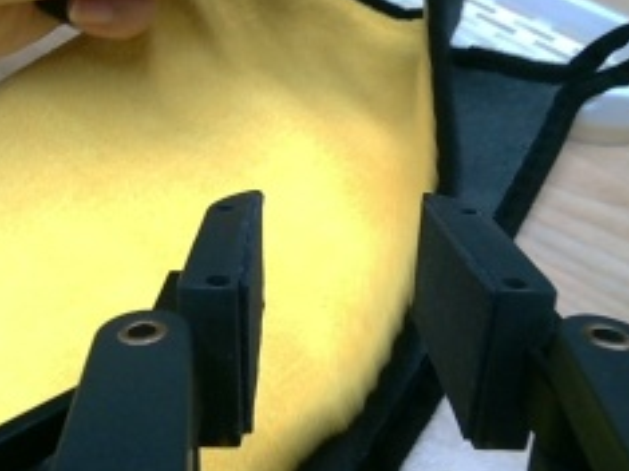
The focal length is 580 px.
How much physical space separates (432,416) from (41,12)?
0.17 metres

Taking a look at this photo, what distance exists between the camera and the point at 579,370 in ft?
0.21

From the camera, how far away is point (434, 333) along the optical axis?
0.10 meters

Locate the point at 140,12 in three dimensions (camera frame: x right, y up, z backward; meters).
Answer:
(-0.058, 0.074, -0.189)

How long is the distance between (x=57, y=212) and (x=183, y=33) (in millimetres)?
90

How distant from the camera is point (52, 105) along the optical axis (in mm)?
197

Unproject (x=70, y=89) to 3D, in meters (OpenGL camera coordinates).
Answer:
(-0.086, 0.052, -0.202)

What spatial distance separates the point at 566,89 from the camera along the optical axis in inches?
9.17

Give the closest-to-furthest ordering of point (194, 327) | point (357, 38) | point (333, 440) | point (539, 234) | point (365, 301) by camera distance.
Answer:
point (194, 327) → point (333, 440) → point (365, 301) → point (539, 234) → point (357, 38)

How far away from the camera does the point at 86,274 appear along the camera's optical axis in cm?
17.2

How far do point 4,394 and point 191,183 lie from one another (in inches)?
3.40

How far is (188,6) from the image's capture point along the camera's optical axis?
22.9cm

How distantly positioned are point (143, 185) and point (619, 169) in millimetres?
184

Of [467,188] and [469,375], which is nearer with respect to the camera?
[469,375]

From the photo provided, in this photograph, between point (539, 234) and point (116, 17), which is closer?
point (116, 17)

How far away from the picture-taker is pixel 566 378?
0.07 meters

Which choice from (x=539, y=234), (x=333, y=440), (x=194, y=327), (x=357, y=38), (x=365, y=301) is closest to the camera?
(x=194, y=327)

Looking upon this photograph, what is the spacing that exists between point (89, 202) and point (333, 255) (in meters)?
0.08

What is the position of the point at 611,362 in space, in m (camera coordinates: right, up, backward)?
(0.033, -0.014, -0.066)

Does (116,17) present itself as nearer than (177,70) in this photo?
Yes

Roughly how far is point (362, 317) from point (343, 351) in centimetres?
1.3

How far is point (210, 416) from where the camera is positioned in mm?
78

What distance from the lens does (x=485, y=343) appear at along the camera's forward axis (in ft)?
0.25
